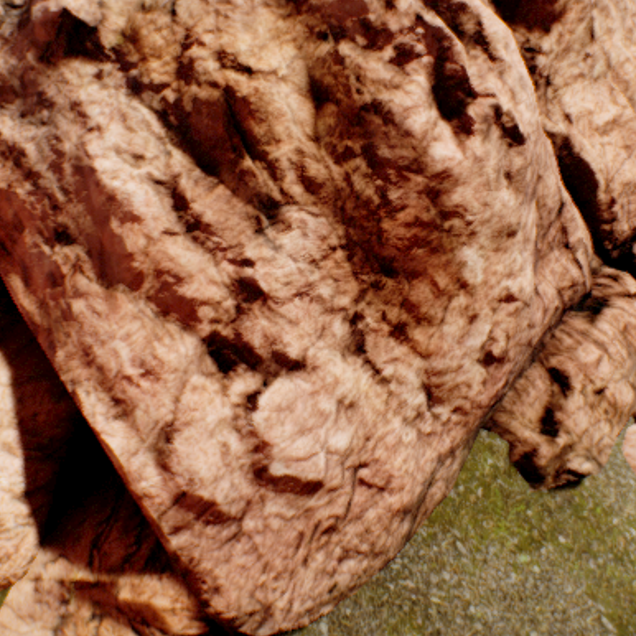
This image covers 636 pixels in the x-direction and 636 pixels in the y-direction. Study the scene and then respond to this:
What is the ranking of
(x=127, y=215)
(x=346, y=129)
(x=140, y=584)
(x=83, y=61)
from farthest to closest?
(x=140, y=584), (x=83, y=61), (x=127, y=215), (x=346, y=129)

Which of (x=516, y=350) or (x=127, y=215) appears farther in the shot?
(x=516, y=350)

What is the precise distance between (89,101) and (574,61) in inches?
228

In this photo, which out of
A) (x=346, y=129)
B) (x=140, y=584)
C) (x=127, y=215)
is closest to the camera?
(x=346, y=129)

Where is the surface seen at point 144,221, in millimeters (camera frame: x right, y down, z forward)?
(-1610, -932, 5004)

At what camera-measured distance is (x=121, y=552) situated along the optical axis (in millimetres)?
6127

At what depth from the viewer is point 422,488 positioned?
5.88 metres

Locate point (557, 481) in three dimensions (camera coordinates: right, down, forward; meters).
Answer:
(2.74, 1.81, 6.09)

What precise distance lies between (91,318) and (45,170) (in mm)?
1673

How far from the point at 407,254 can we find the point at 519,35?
352 centimetres

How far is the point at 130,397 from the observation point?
5.35 m

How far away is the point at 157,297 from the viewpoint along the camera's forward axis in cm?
524

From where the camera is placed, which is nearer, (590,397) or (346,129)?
(346,129)

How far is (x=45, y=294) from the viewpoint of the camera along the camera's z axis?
5.84 metres

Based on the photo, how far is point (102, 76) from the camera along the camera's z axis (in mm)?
5446

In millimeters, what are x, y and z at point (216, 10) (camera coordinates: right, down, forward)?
(-996, -3045, 4923)

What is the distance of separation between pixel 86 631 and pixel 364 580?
296 cm

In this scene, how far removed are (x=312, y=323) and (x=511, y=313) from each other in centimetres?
208

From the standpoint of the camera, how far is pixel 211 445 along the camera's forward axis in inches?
204

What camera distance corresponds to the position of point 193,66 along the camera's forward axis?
4.94m

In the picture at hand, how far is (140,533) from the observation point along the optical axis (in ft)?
20.0

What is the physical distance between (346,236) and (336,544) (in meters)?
3.26

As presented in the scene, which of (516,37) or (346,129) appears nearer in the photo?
(346,129)
